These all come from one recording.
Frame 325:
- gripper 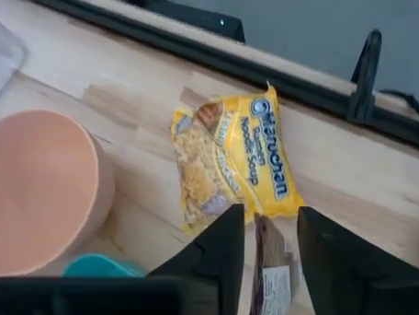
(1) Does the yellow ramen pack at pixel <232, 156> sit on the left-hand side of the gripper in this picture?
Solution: Yes
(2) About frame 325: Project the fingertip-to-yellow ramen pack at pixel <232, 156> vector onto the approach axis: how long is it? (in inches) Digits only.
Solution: 6.6
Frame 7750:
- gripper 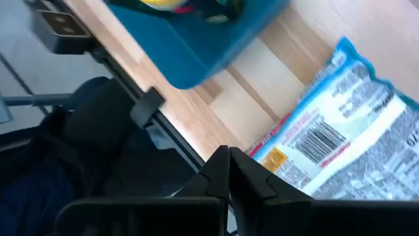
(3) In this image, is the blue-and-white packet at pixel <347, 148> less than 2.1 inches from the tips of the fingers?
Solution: No
